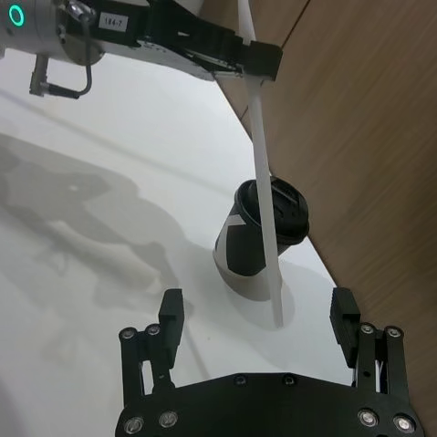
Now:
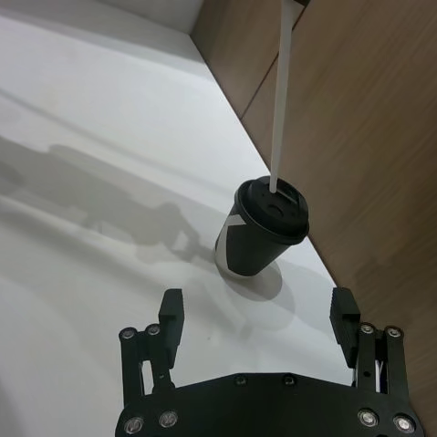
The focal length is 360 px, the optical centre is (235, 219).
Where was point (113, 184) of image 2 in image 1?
[113, 185]
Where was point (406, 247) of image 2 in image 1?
[406, 247]
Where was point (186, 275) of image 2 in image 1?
[186, 275]
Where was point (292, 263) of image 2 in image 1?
[292, 263]
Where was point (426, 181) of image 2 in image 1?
[426, 180]
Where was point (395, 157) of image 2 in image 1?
[395, 156]
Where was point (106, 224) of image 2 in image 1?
[106, 225]
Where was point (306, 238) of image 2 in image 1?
[307, 238]
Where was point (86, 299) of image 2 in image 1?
[85, 300]
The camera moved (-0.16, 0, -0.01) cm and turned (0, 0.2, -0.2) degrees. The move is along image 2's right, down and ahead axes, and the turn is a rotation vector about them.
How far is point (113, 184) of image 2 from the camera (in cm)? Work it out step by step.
In image 1: (113, 185)
Lens distortion: small
Corrected for the turn = (113, 185) rotated by (0, -0.2, 0.2) degrees = (112, 185)
Shift in x = 112 − 113 = -1 px, too small to triangulate
Depth ≈ 43.9 cm
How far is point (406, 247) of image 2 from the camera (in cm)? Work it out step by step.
In image 1: (406, 247)
Lens distortion: small
Corrected for the turn = (406, 247) rotated by (0, -0.2, 0.2) degrees = (404, 248)
Shift in x = 404 − 406 = -2 px, too small to triangulate
Depth ≈ 42.8 cm
